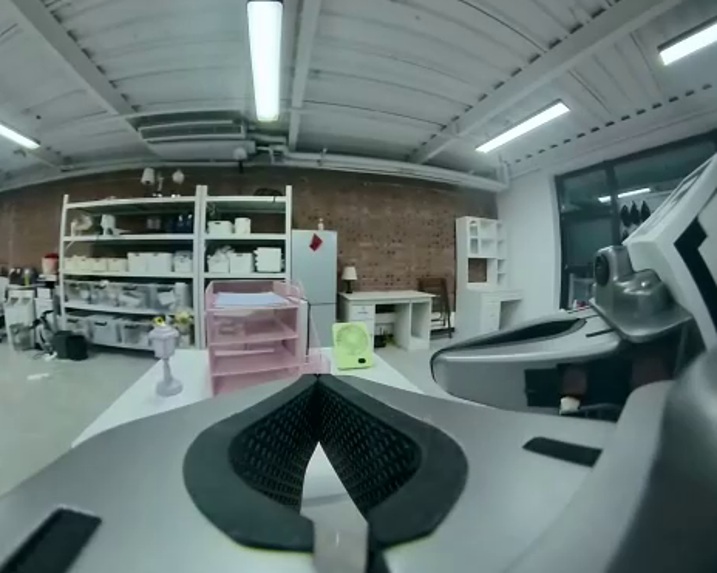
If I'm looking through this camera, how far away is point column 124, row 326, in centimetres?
181.5 centimetres
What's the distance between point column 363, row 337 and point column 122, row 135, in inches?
148.3 inches
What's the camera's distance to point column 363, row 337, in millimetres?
838 millimetres
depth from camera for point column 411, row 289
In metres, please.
3.628 metres
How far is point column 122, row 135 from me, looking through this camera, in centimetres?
168.8 centimetres
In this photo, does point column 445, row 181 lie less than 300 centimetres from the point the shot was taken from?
no
